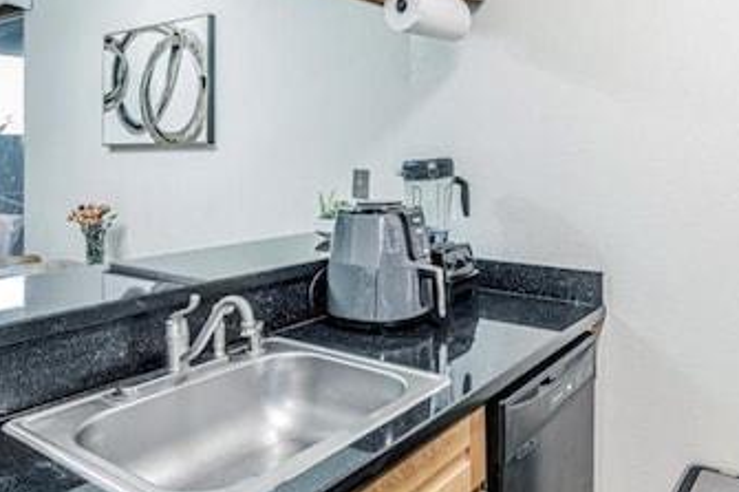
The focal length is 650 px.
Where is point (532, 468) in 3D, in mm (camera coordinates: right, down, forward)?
(379, 501, 1532)

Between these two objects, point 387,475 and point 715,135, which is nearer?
point 387,475

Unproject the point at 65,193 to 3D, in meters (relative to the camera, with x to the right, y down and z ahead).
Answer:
(-1.74, -0.33, 3.91)

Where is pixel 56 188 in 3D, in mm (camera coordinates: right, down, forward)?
(-1825, -359, 3974)

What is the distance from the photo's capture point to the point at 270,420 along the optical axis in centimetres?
153

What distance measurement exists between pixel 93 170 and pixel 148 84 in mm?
689

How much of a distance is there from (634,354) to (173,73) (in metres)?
2.42

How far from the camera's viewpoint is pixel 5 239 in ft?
14.9

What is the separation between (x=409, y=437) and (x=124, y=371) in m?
0.64

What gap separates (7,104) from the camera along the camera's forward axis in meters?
4.49

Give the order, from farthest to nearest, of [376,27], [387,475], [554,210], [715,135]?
[376,27] > [554,210] > [715,135] > [387,475]

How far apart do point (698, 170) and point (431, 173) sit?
76 cm

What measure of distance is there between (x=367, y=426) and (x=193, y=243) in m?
2.19

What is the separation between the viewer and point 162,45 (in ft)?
10.3

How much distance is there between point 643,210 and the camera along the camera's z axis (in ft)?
5.78

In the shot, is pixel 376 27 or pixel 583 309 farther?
pixel 376 27

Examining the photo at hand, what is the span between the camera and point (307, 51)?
2573 mm

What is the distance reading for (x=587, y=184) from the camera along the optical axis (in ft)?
6.07

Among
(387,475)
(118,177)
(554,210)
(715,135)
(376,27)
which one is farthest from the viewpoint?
(118,177)

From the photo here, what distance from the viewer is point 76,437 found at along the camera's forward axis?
47.1 inches

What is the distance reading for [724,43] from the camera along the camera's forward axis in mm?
1570

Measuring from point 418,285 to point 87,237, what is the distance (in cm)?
233
